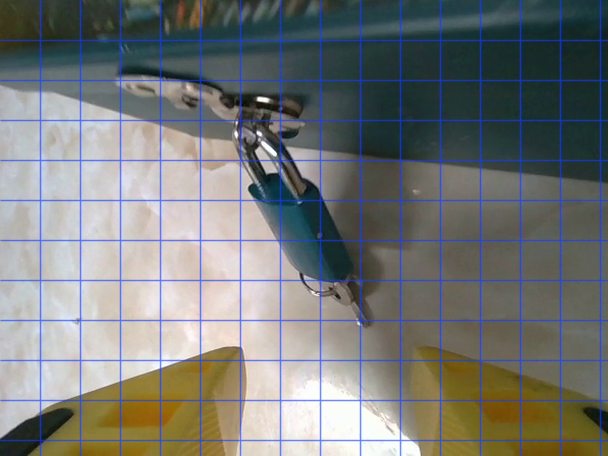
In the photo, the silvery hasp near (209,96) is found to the left of the gripper.
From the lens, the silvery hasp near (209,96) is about 0.07 meters away.
